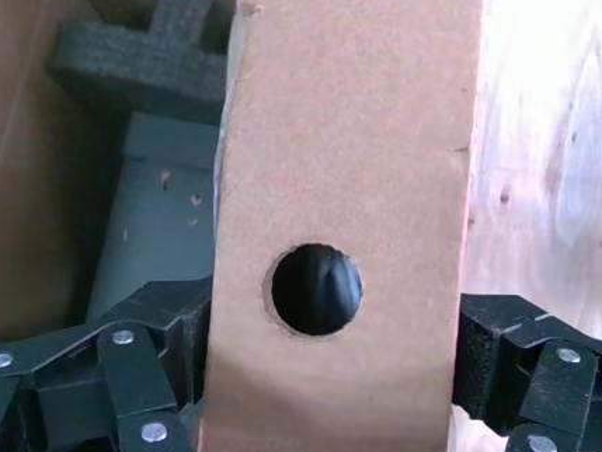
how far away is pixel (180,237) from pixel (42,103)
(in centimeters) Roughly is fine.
16 centimeters
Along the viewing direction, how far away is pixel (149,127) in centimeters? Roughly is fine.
55 centimeters
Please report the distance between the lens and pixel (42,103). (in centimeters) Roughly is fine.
49 centimeters
